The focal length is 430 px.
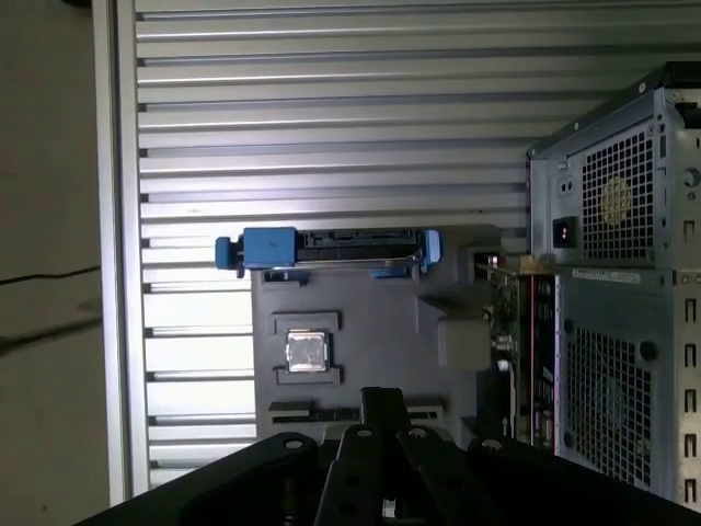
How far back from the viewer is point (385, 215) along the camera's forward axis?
378mm

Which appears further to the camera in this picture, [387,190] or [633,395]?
[387,190]

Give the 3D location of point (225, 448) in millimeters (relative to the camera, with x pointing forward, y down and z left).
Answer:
(381, 160, 112)

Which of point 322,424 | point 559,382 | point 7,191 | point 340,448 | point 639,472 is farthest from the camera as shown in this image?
point 7,191

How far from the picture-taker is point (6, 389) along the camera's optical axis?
3.924 feet

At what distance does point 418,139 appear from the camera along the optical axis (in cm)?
37.7

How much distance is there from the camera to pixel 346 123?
378mm

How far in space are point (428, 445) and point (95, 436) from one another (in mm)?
1394

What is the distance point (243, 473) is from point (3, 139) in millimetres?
1495

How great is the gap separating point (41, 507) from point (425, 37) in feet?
5.028

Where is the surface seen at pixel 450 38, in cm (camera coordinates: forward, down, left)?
(37.6, -20.1, -8.7)

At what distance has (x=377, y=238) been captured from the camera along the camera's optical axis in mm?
224

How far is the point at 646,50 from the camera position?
1.231 feet

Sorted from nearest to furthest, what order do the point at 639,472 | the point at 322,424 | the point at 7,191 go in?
the point at 639,472 → the point at 322,424 → the point at 7,191

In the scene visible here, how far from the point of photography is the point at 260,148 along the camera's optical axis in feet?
1.240

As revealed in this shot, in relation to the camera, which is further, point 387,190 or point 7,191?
point 7,191

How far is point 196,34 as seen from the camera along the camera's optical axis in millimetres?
377

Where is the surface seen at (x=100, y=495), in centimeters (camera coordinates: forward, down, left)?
(121.5, 64.7, 71.3)

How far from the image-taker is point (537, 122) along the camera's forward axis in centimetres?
37.7

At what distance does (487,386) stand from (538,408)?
2.72 inches

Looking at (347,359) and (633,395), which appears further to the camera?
(347,359)

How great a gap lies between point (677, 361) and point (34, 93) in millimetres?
1521

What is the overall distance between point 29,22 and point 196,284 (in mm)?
1305
